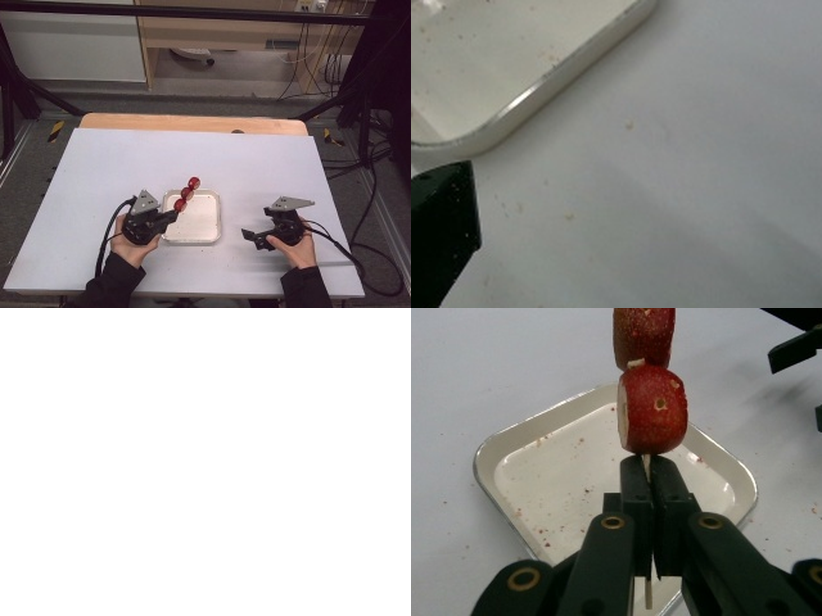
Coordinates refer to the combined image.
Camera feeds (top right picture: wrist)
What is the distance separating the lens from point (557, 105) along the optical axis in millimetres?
172

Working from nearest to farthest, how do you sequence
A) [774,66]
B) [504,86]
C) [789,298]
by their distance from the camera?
[789,298] → [774,66] → [504,86]

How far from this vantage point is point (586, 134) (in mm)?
161

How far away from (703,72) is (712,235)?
7.4 centimetres

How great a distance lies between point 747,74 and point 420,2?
20.0cm

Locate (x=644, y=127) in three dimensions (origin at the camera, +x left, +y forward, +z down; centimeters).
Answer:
(-1.2, 15.7, -1.1)

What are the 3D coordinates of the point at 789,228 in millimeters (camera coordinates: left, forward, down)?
(-56, 123, 24)

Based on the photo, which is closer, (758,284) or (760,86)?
(758,284)

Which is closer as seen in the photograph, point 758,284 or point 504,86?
point 758,284

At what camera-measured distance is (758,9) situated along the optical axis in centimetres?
18.1

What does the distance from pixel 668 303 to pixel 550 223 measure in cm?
5.0

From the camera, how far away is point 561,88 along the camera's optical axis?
17.0 centimetres

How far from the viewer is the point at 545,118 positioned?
0.557 feet

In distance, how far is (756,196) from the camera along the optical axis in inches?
5.18

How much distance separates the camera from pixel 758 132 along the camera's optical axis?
14.5 cm

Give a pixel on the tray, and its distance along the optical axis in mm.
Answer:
[520, 111], 156 mm

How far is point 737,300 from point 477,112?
0.431ft

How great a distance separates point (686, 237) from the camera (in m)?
0.129
